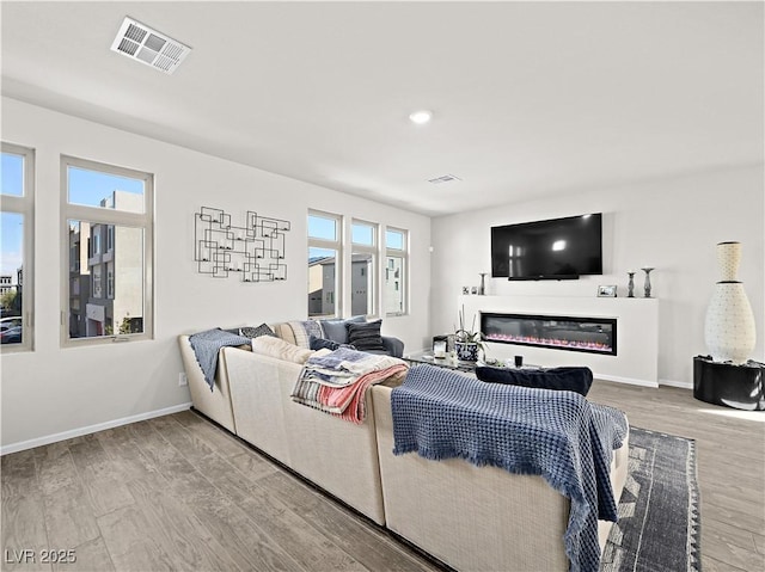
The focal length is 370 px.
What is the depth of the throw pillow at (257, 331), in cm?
399.2
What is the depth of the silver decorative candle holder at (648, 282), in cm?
476.6
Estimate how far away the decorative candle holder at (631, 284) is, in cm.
492.4
